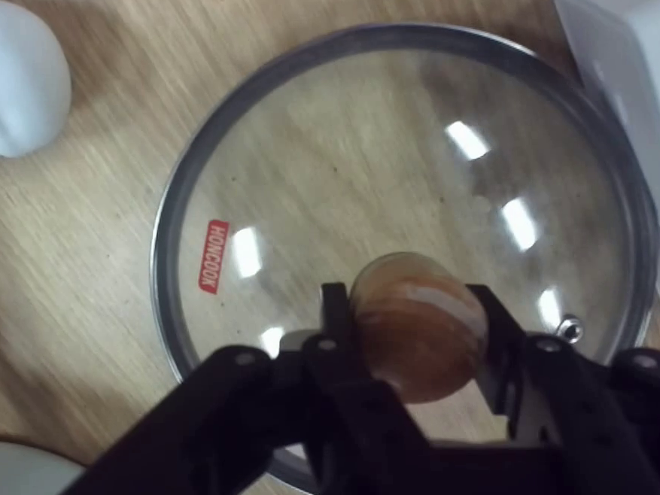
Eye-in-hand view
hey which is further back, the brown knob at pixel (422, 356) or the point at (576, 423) The brown knob at pixel (422, 356).
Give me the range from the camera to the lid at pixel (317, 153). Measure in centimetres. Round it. Approximately 22 cm.
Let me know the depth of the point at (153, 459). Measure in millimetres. Close to 88 mm.
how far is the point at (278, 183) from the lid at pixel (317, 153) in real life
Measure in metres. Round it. 0.02 m
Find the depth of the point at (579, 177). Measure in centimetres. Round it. Estimated at 21 cm.
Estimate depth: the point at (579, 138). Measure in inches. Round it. That's 8 in.
